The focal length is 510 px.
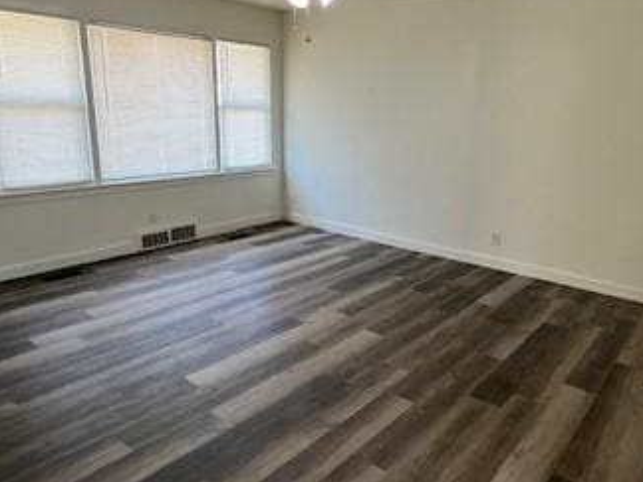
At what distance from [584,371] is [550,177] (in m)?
1.90

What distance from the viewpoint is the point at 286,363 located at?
2.97 meters

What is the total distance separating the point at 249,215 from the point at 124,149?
1611mm

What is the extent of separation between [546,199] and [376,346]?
7.00ft

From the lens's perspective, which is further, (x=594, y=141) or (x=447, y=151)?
(x=447, y=151)

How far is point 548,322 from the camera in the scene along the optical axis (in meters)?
3.45

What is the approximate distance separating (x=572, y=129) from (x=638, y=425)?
2.47m

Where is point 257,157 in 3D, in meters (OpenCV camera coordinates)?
(-0.69, -0.97, 6.05)

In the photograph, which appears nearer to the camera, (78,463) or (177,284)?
(78,463)

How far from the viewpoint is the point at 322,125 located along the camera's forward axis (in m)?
5.78

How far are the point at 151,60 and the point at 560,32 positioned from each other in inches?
142

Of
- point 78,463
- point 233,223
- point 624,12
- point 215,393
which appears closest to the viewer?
point 78,463

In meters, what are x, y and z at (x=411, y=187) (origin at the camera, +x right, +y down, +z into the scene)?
(0.95, -0.55, 5.12)

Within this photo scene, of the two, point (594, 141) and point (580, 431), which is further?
point (594, 141)

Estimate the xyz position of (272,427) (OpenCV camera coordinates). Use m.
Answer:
(-0.20, 0.86, 2.43)

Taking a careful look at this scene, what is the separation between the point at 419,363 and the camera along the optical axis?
2947mm

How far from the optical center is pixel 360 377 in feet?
9.23

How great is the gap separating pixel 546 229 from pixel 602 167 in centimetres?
69

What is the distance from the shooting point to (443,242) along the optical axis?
4986 millimetres

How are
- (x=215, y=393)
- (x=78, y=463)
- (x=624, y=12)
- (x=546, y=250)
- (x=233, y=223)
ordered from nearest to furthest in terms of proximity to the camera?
1. (x=78, y=463)
2. (x=215, y=393)
3. (x=624, y=12)
4. (x=546, y=250)
5. (x=233, y=223)

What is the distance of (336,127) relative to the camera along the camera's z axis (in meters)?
5.64

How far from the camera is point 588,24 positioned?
12.2 ft

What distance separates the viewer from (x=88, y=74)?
4.52 m
